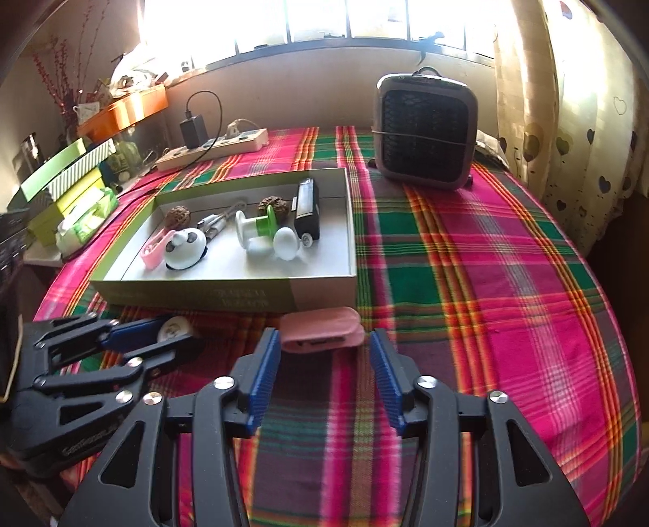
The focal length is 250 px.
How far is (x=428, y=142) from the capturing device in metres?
0.22

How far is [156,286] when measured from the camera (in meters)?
0.15

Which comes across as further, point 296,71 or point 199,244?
point 296,71

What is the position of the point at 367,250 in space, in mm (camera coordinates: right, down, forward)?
(37, -18, 203)

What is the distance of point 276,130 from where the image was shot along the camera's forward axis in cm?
50.3

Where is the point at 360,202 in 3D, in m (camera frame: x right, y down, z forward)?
(0.040, -0.073, 0.253)

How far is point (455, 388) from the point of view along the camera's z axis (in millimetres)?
120

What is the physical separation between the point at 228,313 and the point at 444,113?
273 millimetres

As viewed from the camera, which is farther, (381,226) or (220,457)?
(381,226)

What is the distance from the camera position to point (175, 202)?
26.3 cm

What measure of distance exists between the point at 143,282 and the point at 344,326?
0.480 ft

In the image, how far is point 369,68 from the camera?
42.0 centimetres

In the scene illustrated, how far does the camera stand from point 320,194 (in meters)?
0.26

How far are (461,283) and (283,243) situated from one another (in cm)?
14.1

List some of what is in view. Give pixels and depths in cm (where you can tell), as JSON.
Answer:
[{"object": "curtain", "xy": [568, 122]}, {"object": "small white-capped jar", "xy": [173, 329], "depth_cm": 14.1}, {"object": "shallow green box", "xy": [325, 296], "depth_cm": 14.8}, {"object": "panda toy", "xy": [187, 249], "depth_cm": 20.2}, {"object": "pink case", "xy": [323, 330], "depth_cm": 13.1}, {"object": "black charger", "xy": [211, 146], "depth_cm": 40.2}]

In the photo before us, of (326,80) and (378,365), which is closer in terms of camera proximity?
(378,365)

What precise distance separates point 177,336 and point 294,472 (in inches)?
4.22

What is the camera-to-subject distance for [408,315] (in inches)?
6.20
